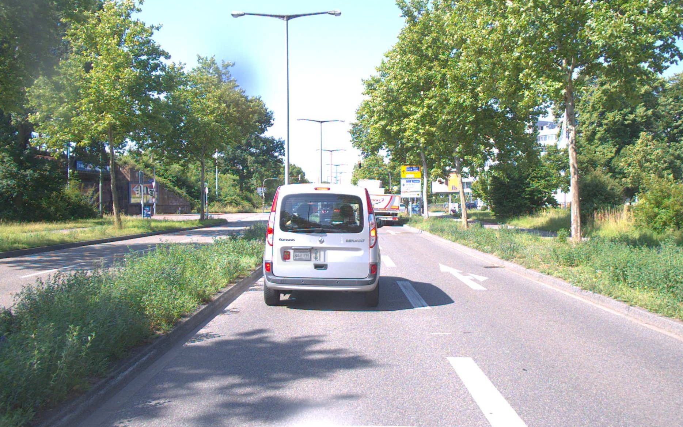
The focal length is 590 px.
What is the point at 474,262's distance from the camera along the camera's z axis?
1609 centimetres

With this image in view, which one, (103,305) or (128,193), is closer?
(103,305)

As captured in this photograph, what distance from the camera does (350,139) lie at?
59.2m

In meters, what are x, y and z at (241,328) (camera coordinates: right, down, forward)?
(-1.24, 1.36, 7.33)

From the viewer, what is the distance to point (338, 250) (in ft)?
26.4

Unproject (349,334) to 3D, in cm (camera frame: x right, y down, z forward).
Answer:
(9, 134, 689)

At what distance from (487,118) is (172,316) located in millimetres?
24126

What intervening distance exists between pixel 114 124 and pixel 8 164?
14.9 metres

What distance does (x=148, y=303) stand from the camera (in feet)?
21.6

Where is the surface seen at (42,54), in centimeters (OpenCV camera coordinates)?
(-823, -416, 1623)

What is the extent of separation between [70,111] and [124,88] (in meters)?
2.77

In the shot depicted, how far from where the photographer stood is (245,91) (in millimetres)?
45953

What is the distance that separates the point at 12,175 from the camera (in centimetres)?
3895

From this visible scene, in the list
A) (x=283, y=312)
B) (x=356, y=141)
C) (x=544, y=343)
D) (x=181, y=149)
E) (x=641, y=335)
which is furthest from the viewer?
(x=356, y=141)

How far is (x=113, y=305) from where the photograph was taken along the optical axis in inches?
215

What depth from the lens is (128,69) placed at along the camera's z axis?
2658 cm

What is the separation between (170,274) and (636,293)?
686 centimetres

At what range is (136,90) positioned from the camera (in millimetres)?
29713

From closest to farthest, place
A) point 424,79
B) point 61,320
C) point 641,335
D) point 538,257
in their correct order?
point 61,320
point 641,335
point 538,257
point 424,79

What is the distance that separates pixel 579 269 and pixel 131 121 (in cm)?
2478

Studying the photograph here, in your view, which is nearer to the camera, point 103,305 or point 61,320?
point 61,320

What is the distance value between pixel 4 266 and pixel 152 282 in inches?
364

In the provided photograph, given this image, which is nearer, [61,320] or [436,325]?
[61,320]
